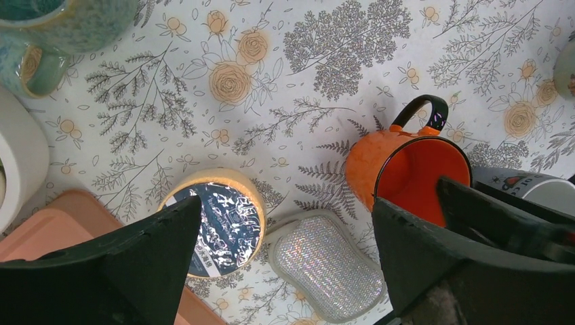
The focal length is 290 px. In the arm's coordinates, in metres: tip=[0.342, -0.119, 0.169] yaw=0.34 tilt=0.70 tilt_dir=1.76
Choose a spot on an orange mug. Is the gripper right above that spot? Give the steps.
Orange mug: at (410, 165)
Spot straight below the gripper: (267, 156)
Gap right in the picture ≈ 0.146 m
Gap up in the picture ≈ -0.008 m
Picture right, in the arm's axes = (cos(yaw), sin(yaw)) = (cos(0.34), sin(0.34)) = (0.943, 0.333)
Picture up, in the arm's axes = (-sin(yaw), cos(yaw)) = (-0.333, 0.943)
Move = gap right × picture right + gap up × picture up = 0.146 × (0.943, 0.333) + (-0.008) × (-0.333, 0.943) = (0.140, 0.041) m
Target = tip + move = (0.342, -0.119) + (0.140, 0.041) = (0.482, -0.078) m
Distance to move = √(0.140² + 0.041²) = 0.146 m
Lined up (within 0.02 m)? 0.146 ≥ 0.02, so no
